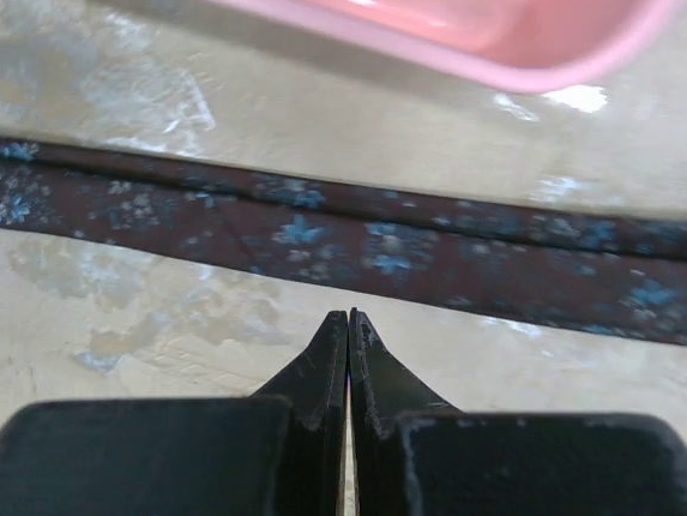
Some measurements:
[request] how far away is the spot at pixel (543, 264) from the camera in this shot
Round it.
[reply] 8 inches
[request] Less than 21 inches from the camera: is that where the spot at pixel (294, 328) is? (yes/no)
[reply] Yes
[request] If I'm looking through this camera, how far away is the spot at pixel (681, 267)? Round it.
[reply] 7 inches
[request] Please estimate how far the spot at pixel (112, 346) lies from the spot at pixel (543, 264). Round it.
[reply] 8 inches
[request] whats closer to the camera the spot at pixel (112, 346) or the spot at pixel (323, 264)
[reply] The spot at pixel (323, 264)
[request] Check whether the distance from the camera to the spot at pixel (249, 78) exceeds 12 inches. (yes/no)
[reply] No
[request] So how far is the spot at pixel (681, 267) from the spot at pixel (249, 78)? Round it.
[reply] 7 inches
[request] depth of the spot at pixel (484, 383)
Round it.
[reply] 9 inches
